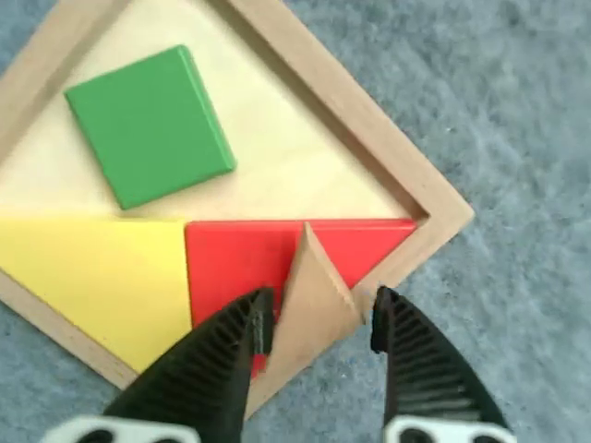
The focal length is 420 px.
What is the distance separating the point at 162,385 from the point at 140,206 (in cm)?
5.8

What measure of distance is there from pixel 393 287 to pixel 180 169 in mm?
77

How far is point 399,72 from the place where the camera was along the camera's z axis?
0.121 meters

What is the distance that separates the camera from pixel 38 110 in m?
0.117

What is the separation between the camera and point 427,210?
0.123 metres

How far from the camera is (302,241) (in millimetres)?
115

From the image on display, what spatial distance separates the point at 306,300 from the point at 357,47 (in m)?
0.074

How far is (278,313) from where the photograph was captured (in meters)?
0.130

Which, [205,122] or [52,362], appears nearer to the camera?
[205,122]

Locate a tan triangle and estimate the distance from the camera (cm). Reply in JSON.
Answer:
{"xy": [318, 309], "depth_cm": 12.2}

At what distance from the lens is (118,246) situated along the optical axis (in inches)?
4.82

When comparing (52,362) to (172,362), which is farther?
(52,362)

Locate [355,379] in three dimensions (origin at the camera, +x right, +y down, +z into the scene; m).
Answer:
(0.018, 0.056, 0.148)

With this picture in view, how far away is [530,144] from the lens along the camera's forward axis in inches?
5.00

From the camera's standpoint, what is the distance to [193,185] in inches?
4.90

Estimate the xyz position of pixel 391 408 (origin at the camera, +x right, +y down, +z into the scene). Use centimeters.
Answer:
(1.6, 3.6, 8.0)

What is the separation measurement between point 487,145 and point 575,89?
0.098 ft

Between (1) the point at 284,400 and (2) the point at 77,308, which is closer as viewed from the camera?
(2) the point at 77,308
